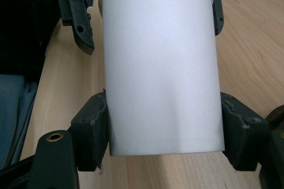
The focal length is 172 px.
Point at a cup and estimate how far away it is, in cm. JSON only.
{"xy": [161, 79], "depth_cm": 7.3}
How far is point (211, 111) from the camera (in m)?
0.076
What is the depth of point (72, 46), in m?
0.311
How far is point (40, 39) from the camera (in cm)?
34.8
